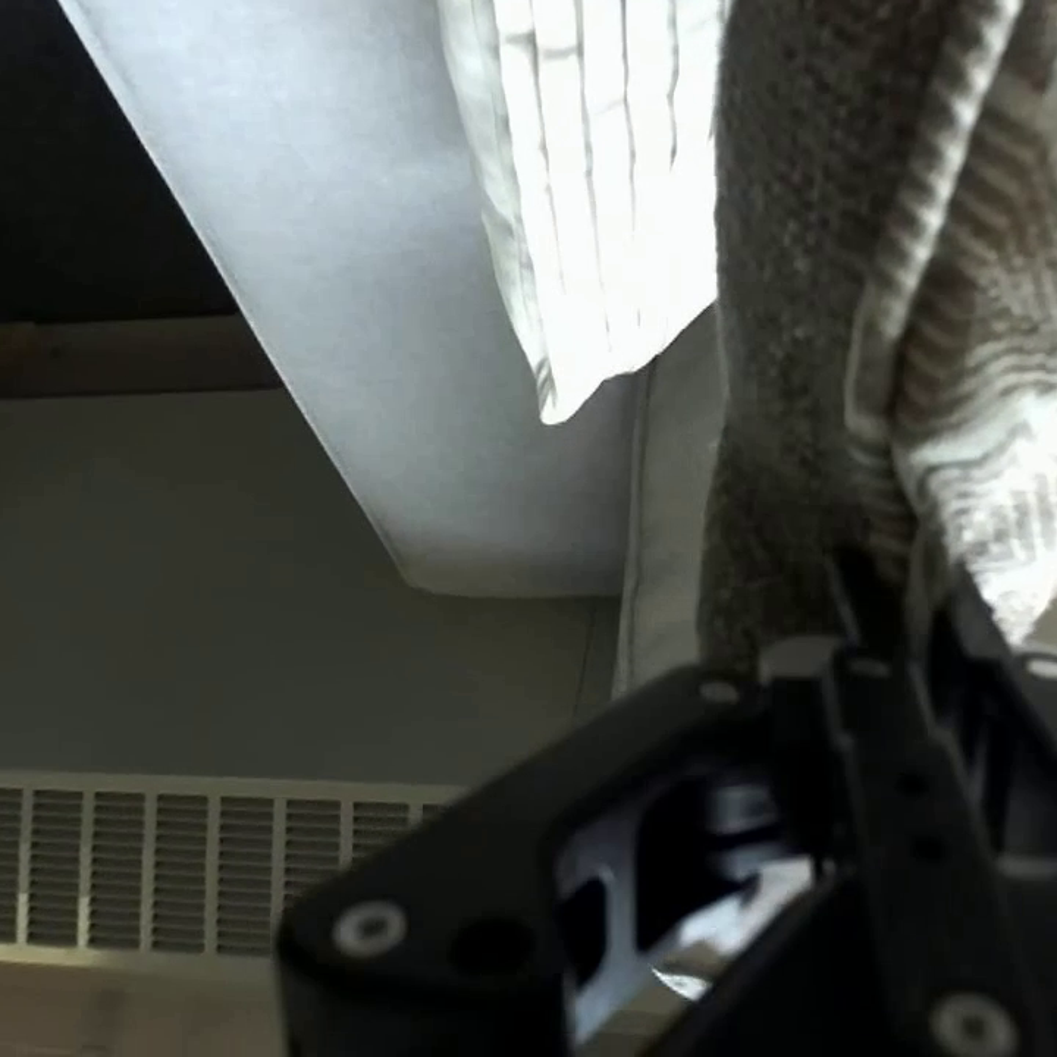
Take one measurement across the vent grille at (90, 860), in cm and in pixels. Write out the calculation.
Physical size ≈ 13.6 cm
Endpoints: (88, 950), (93, 776)
Size in pixels = √((93 - 88)² + (950 - 776)²) = 174 px
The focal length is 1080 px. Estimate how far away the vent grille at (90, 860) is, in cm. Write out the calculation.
Distance = focal length · physical size / size in pixels = 1080 · 13.6 / 174 = 84.4 cm
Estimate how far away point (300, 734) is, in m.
0.829
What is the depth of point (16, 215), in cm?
120.1
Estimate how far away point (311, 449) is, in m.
1.043
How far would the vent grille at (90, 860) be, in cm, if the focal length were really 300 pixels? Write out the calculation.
Distance = focal length · physical size / size in pixels = 300 · 13.6 / 174 = 23.4 cm
